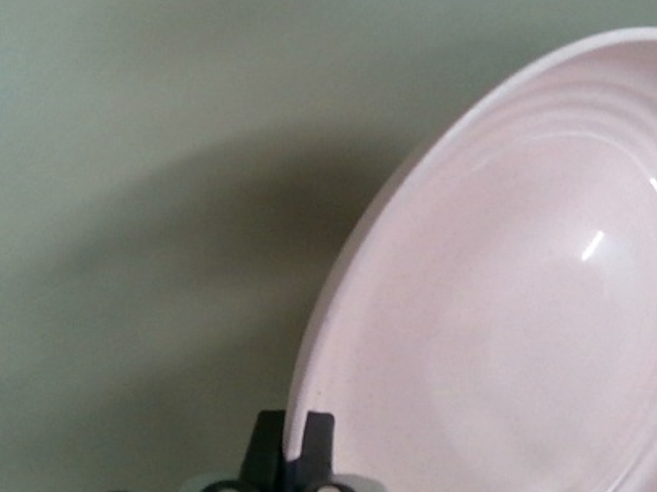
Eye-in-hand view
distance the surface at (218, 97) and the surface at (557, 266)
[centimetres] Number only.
14.5
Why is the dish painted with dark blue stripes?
It has no dark blue stripes; it's a plain pale pink.
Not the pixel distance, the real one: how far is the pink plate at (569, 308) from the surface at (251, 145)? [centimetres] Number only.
14.0
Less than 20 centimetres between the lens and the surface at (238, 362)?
No
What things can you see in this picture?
A pale pink dish, black gripper jaws, a grey-green surface
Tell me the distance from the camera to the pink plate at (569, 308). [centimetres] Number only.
20.2
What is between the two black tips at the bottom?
The rim of the dish
